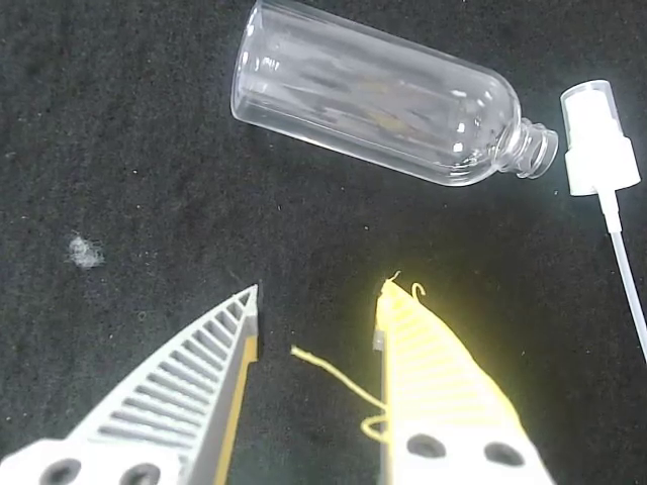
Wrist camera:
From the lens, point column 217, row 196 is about 0.174 m away.
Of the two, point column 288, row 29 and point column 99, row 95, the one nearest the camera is point column 288, row 29.
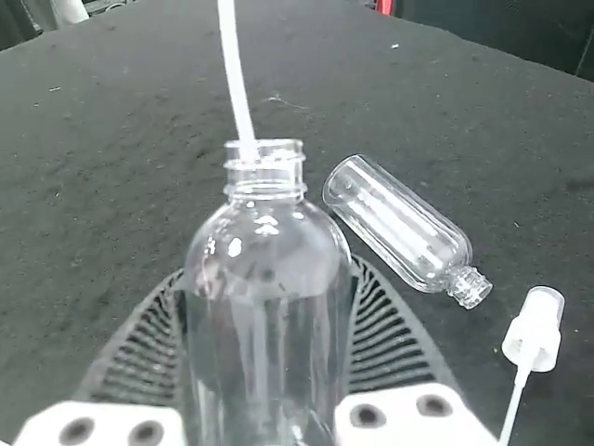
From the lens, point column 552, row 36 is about 0.706 m away.
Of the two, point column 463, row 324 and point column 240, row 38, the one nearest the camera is point column 463, row 324.
